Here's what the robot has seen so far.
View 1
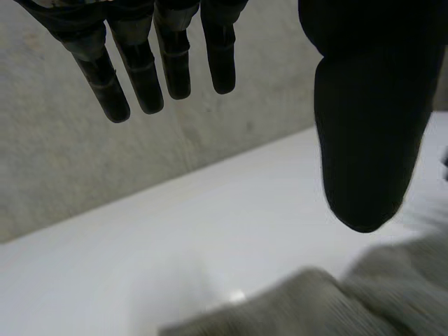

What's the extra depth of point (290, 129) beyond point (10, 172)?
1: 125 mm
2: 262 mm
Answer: 2
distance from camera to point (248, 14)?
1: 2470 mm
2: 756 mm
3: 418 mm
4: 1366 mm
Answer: 2
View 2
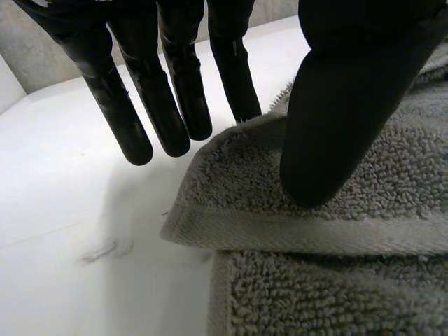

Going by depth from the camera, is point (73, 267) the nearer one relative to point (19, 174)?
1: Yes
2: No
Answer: 1
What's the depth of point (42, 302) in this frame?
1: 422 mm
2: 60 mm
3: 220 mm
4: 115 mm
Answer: 4
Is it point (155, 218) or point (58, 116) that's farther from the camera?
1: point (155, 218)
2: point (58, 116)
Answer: 2
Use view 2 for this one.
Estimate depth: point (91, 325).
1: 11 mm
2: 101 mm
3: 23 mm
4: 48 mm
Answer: 2
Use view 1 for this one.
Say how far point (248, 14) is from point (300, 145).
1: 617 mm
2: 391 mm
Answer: 2
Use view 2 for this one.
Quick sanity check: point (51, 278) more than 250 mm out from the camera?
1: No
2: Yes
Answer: 1
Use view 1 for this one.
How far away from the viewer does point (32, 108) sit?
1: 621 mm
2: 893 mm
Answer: 1
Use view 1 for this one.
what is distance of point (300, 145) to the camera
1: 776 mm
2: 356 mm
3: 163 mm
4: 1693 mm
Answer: 1
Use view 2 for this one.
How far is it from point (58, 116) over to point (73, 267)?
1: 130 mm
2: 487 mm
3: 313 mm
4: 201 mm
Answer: 3
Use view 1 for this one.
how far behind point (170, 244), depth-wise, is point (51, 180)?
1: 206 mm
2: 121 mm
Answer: 1
